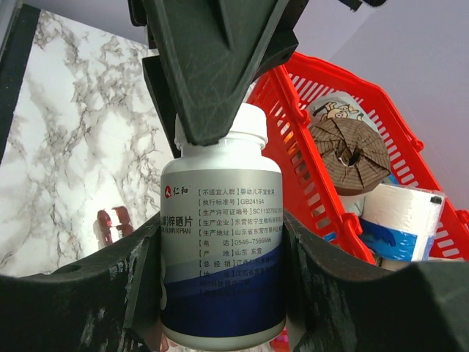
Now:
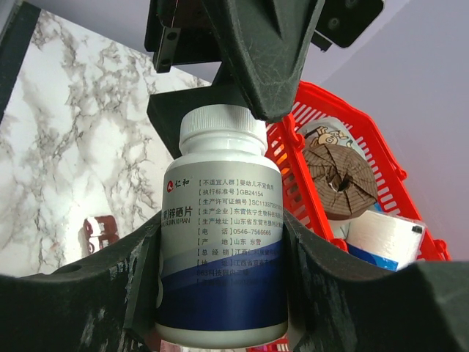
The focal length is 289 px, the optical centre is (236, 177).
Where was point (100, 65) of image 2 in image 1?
[103, 60]
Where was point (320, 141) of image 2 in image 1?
[329, 117]
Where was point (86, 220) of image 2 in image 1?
[99, 212]
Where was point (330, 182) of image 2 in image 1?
[339, 157]
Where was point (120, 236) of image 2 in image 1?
[133, 227]
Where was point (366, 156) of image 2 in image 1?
[379, 129]
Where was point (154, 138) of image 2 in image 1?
[161, 129]
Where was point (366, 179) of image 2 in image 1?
[378, 151]
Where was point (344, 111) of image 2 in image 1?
[353, 84]
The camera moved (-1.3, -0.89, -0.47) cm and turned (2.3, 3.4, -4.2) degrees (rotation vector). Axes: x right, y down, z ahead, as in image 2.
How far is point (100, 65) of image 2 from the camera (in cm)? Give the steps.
Same point in image 1: (103, 60)
Lens distortion: small
With the camera's turn undone = (103, 60) rotated by (-2.3, -3.4, 4.2) degrees = (93, 60)
Disparity in x = 93 - 100 = -7 px, too small to triangulate
Depth by eye ≈ 56.9 cm
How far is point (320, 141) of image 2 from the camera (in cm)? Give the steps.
Same point in image 1: (329, 117)
Lens distortion: small
With the camera's turn undone = (329, 117) rotated by (-2.3, -3.4, 4.2) degrees = (313, 136)
Disparity in x = 313 - 320 = -7 px, too small to triangulate
Depth by eye ≈ 53.7 cm
